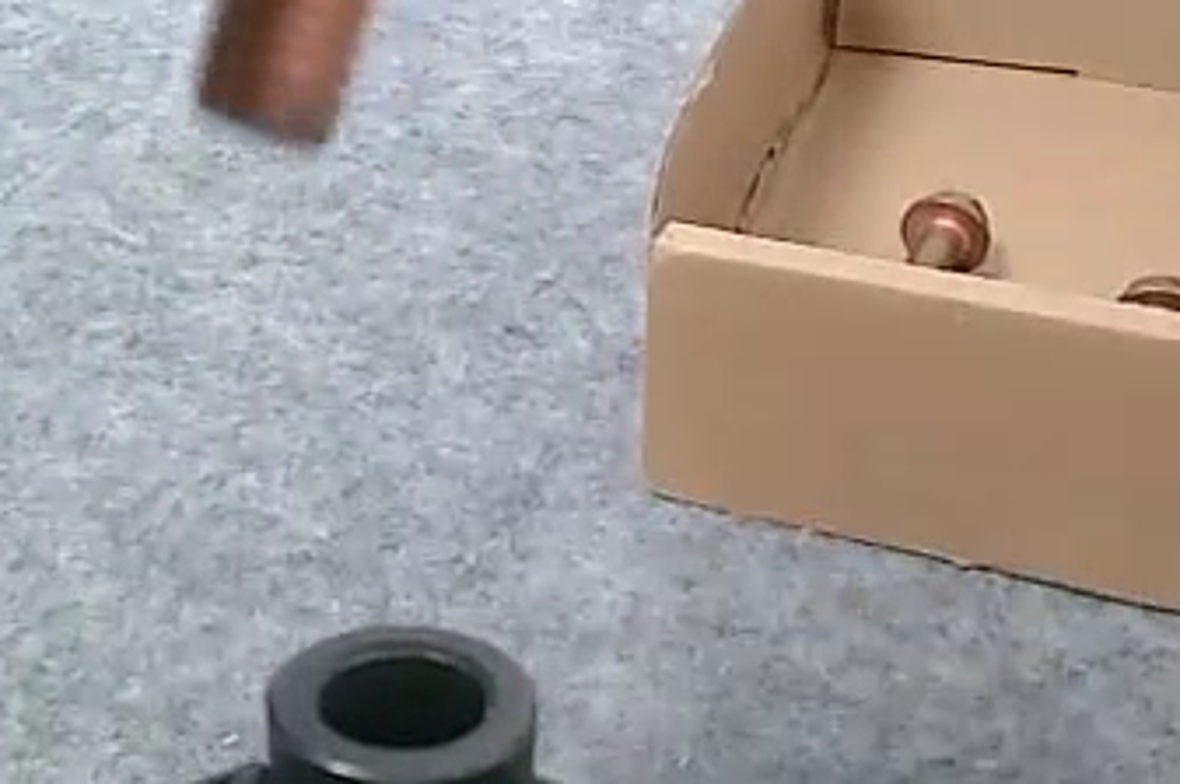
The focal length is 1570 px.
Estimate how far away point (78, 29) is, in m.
0.469
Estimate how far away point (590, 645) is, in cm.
30.8
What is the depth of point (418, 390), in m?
0.360
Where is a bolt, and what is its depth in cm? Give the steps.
Location: (947, 229)
Edge pixels: (901, 231), (989, 231)
Span in pixels = 989 - 901 = 88 px
True span ≈ 1.9 cm
Depth = focal length * true span / span in pixels = 1570 * 1.9 / 88 = 33.9 cm
